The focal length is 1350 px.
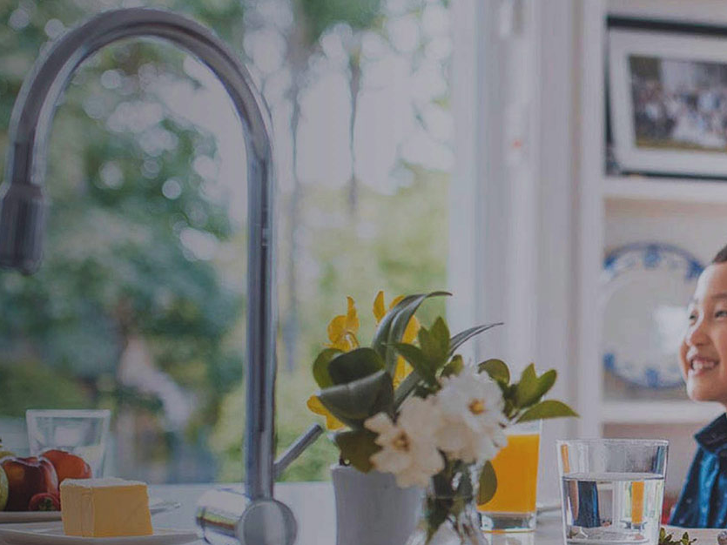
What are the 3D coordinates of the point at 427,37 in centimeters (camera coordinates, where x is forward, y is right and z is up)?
(299, 14, 52)

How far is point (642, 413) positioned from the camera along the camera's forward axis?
2346 millimetres

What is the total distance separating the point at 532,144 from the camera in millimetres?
2385

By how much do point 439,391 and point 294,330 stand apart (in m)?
2.23

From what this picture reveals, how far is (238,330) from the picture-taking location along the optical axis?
3058 millimetres

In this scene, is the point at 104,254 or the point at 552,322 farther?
the point at 104,254

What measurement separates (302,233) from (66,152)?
0.53m

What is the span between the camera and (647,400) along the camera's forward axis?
7.89 feet

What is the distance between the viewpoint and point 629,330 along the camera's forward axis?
2411 millimetres

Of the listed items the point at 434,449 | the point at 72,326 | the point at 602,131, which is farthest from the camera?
the point at 72,326

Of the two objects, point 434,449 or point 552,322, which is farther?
point 552,322

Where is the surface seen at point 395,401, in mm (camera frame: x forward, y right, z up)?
(781, 19, -75)

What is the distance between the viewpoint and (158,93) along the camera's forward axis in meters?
2.89

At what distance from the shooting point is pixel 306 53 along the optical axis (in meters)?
2.96

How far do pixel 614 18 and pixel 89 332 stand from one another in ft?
4.18

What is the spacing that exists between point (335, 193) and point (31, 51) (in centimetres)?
70

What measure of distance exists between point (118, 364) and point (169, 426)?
178mm

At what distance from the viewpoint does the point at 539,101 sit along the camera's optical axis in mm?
2351

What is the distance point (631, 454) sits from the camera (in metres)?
0.89

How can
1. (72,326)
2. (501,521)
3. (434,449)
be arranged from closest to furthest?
(434,449)
(501,521)
(72,326)

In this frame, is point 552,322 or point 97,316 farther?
point 97,316

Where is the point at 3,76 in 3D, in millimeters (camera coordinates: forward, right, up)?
(2821, -745, 406)

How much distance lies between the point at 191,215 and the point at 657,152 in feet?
3.52
